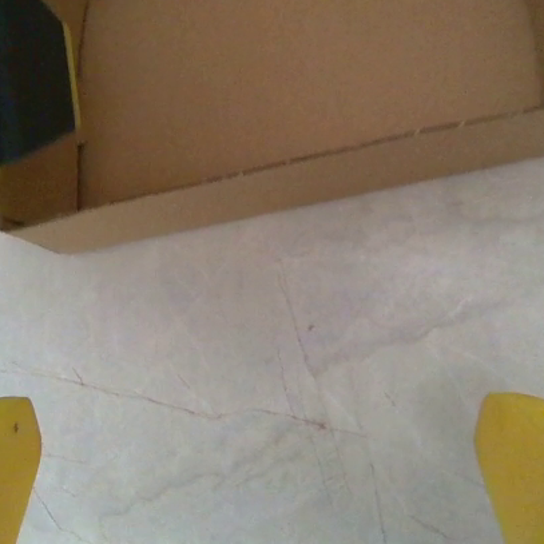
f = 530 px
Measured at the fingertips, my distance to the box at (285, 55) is 163 mm.
